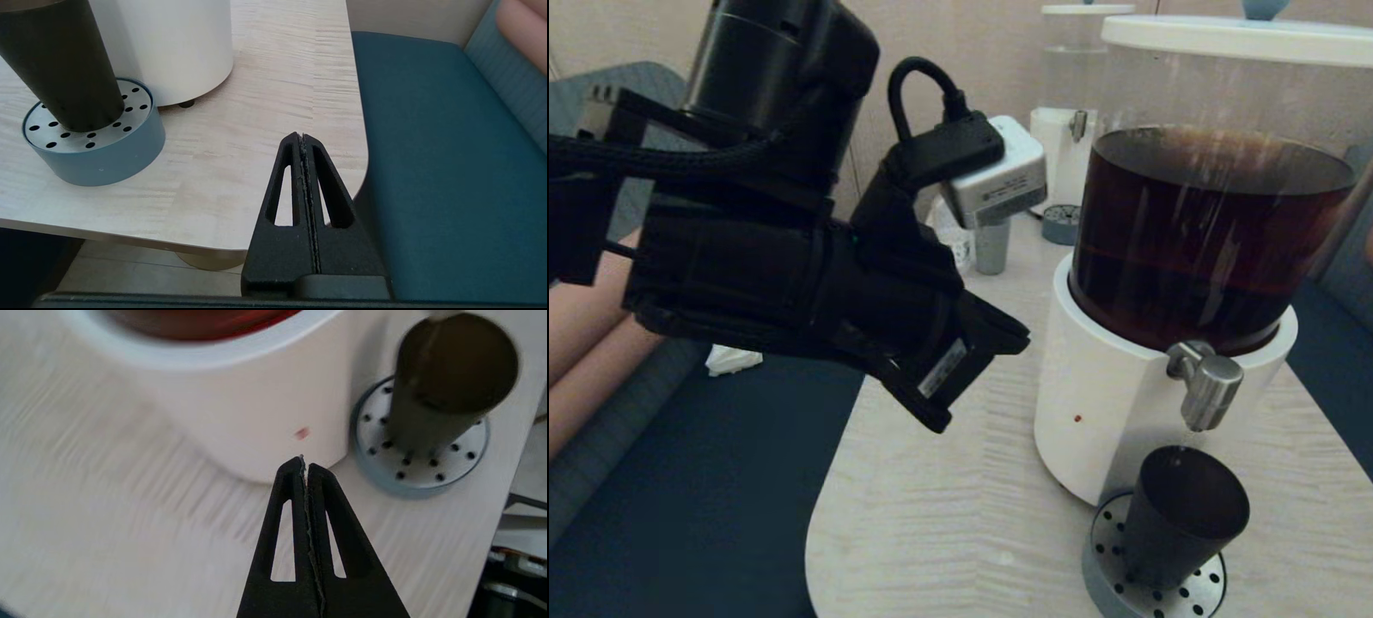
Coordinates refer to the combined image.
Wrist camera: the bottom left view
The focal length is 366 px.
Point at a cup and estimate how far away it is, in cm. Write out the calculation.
Pixel: (447, 386)
Opposite edges: (442, 447), (467, 313)
Span in pixels = sqrt((467 - 442)^2 + (447 - 313)^2) = 136 px
Real span ≈ 10.0 cm
Depth = focal length * real span / span in pixels = 366 * 10.0 / 136 = 26.9 cm
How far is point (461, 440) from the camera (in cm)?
33.7
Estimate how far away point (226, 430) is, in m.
0.268
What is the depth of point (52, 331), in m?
0.533
